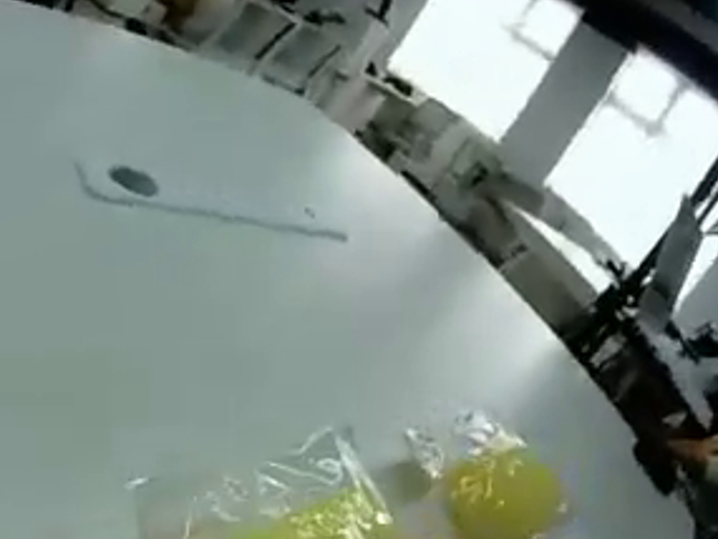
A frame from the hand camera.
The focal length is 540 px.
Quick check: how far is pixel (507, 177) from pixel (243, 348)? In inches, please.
190.6
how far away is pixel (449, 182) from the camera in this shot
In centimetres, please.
498.4
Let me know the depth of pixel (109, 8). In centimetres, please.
472.5
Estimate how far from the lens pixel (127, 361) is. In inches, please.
9.4
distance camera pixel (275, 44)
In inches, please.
96.8
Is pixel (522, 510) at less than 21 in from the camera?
Yep.
